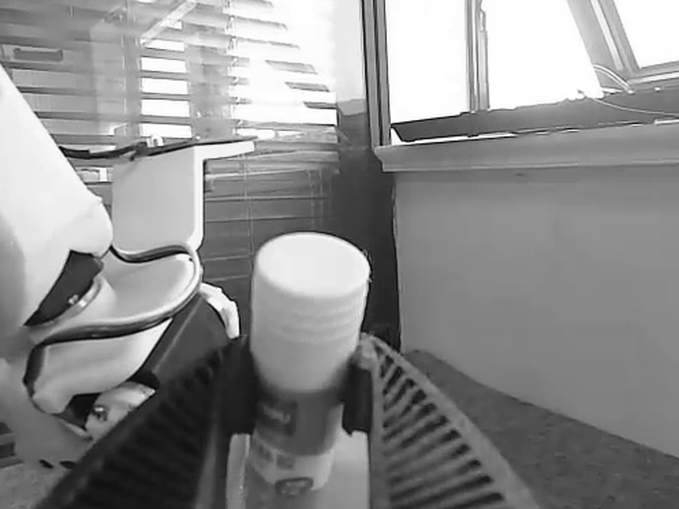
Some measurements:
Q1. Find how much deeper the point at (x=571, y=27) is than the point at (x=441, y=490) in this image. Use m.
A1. Around 0.777 m deeper.

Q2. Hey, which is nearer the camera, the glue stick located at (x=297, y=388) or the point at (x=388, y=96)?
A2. Going with the glue stick located at (x=297, y=388).

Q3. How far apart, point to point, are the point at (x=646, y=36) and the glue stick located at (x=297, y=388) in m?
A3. It's about 0.881 m.

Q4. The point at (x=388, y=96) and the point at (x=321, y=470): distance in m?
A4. Looks like 0.704 m.

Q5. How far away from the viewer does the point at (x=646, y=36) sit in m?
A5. Roughly 0.823 m.

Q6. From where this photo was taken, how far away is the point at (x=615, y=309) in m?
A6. Close to 0.528 m.

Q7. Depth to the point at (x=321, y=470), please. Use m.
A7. It's 0.128 m away.

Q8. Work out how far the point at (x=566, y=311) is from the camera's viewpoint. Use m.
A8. About 0.569 m from the camera.

